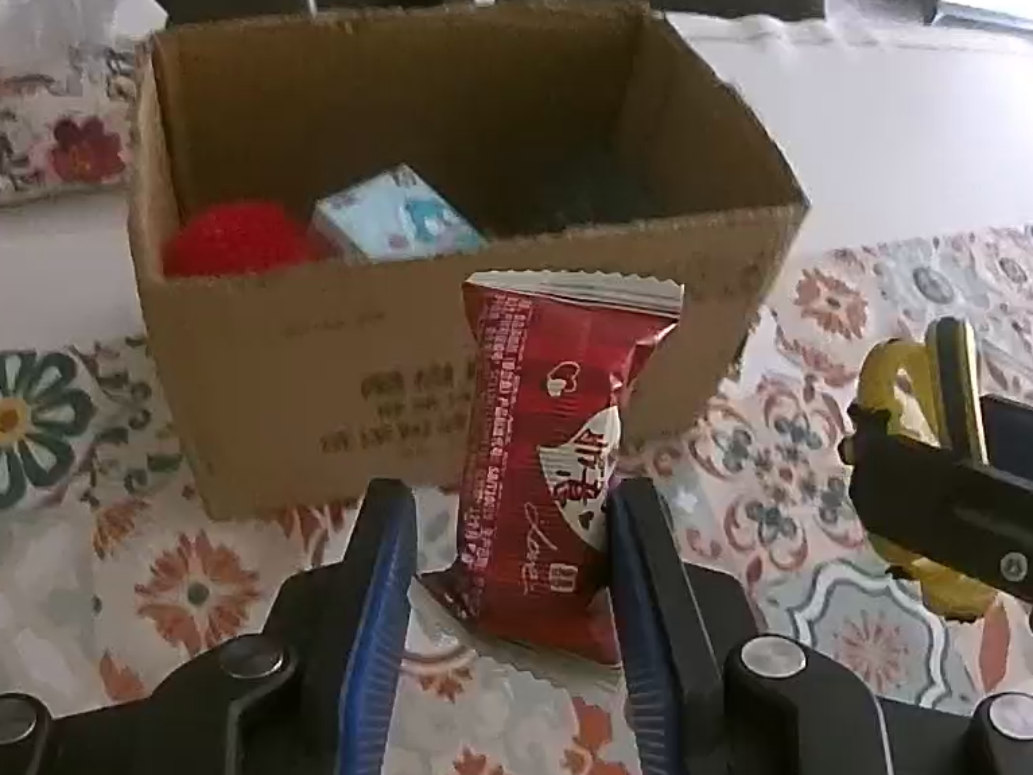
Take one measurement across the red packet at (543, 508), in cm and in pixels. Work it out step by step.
Real size ≈ 5.7 cm
Endpoints: (525, 642), (576, 275)
Size in pixels = √((576 − 525)² + (642 − 275)²) = 371 px
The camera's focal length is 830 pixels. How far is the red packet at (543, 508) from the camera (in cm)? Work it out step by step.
Distance = focal length × real size / size in pixels = 830 × 5.7 / 371 = 12.8 cm
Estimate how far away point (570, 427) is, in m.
0.118
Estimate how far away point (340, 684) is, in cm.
7.7
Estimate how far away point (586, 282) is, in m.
0.135
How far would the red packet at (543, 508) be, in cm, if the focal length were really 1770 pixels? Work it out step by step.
Distance = focal length × real size / size in pixels = 1770 × 5.7 / 371 = 27.2 cm
